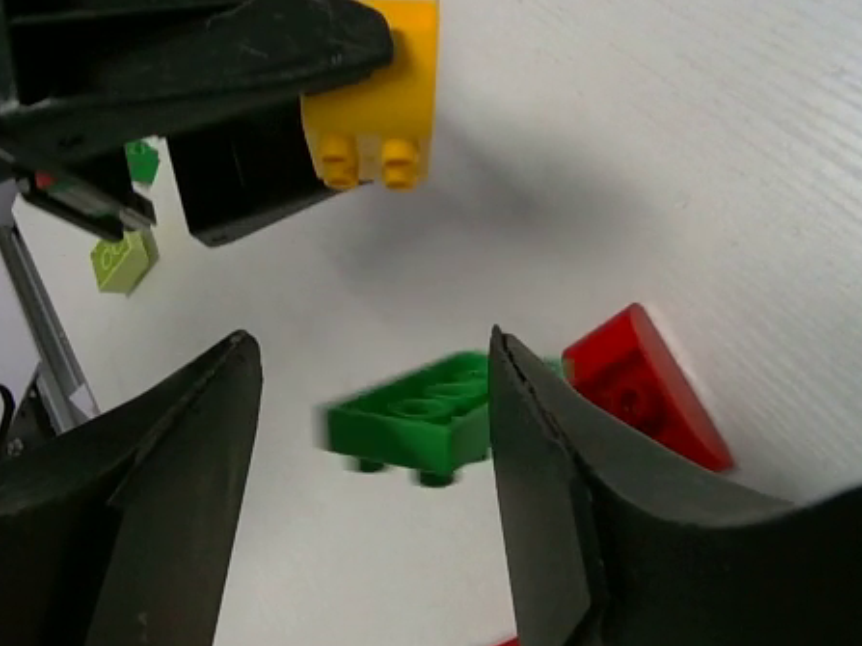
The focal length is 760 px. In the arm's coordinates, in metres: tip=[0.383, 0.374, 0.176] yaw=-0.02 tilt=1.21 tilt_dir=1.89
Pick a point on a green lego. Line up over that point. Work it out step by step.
Green lego: at (425, 423)
Where the gripper would land: (651, 377)
Gap right in the image ≈ 0.004 m
Gap up in the image ≈ -0.014 m
Image right, in the arm's axes = (cos(yaw), sin(yaw)) = (cos(-0.02), sin(-0.02)) = (1.000, -0.020)
Image up, in the arm's axes = (-sin(yaw), cos(yaw)) = (0.020, 1.000)
Move = gap right × image right + gap up × image up = 0.004 × (1.000, -0.020) + (-0.014) × (0.020, 1.000) = (0.004, -0.014) m
Target = tip + move = (0.383, 0.374) + (0.004, -0.014) = (0.387, 0.360) m
Distance to move = √(0.004² + (-0.014)²) = 0.015 m
Lined up to begin with (within 0.02 m)? 0.015 < 0.02, so yes
